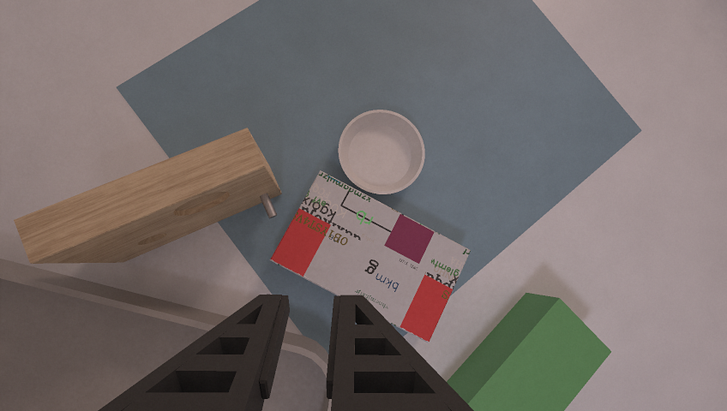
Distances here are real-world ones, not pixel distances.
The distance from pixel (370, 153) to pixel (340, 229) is 7 centimetres.
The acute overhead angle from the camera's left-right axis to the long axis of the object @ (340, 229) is 27 deg.
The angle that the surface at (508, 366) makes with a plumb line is 89 deg.
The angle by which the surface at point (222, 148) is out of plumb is 90 deg.
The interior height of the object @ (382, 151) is 1 centimetre.
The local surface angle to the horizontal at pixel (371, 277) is 0 deg.
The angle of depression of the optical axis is 80 deg.
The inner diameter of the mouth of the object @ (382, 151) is 6 centimetres.
